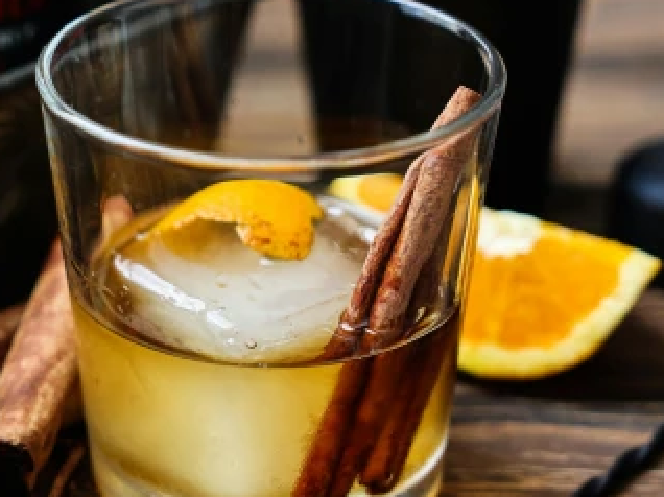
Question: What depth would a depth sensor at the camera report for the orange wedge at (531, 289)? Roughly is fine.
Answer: 72 cm

